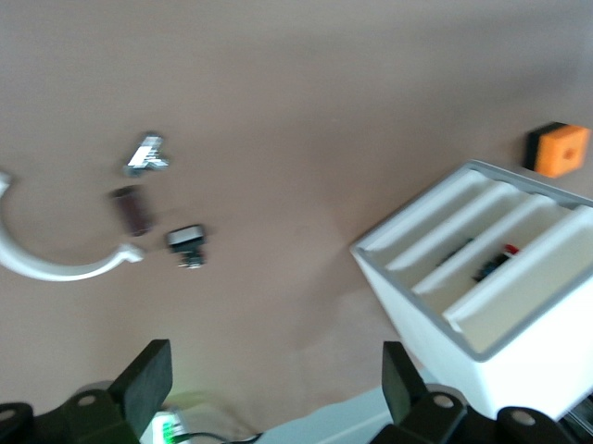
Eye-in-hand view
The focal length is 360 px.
<question>Please report the left/right offset of the curved white clip at (19, 261) from the gripper. I need it in inches.</question>
<answer>13.4 inches left</answer>
<question>If the gripper moves 5 inches in the direction it points, is it still short of the curved white clip at (19, 261), or not?</question>
<answer>Yes</answer>
